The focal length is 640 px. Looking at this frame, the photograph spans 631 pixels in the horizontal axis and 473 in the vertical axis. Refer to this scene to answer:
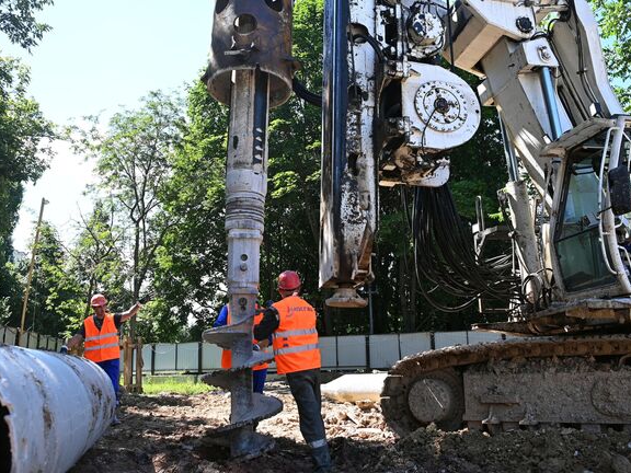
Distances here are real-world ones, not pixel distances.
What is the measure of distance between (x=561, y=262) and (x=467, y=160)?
1708 centimetres

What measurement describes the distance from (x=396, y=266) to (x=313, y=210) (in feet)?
14.4

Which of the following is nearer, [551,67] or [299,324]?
[299,324]

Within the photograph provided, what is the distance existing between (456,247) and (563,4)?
3107 millimetres

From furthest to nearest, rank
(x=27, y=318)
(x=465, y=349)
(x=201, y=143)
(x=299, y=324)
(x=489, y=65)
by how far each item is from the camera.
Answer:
1. (x=27, y=318)
2. (x=201, y=143)
3. (x=489, y=65)
4. (x=465, y=349)
5. (x=299, y=324)

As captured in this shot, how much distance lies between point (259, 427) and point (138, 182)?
67.4 ft

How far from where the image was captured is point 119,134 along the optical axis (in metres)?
26.0

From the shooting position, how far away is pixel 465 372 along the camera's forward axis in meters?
6.46

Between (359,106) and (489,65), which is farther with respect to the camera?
(489,65)

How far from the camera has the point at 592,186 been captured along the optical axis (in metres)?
6.07

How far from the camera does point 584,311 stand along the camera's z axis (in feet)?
17.4

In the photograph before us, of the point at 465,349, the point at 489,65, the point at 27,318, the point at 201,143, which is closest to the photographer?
the point at 465,349

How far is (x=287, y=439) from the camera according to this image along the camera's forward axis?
20.2 ft

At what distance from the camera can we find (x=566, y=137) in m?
5.93

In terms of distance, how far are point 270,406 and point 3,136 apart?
1216cm

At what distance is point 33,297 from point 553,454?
44.0 metres

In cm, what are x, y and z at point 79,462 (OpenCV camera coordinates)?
(-175, 168, 478)

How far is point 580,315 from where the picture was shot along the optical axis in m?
5.36

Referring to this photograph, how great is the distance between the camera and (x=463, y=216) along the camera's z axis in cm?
2010

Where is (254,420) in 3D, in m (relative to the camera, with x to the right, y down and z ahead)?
(-0.49, 1.50, 5.19)

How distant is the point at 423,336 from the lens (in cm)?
2026

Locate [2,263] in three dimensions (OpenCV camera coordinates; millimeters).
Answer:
(-21941, 1882, 45224)
